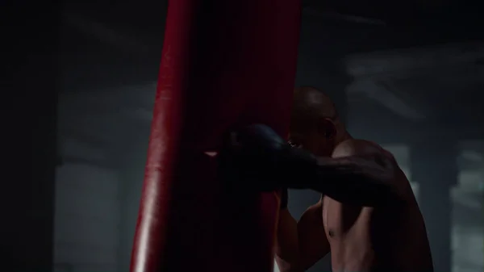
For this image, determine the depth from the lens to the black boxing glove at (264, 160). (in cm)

213.3 centimetres

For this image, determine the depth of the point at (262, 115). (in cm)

227.3 centimetres

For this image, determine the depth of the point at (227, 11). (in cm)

224.8 centimetres

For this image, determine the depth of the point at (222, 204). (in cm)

222.1 centimetres

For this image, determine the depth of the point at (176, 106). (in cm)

225.6 centimetres

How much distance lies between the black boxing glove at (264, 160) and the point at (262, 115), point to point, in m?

0.195 metres

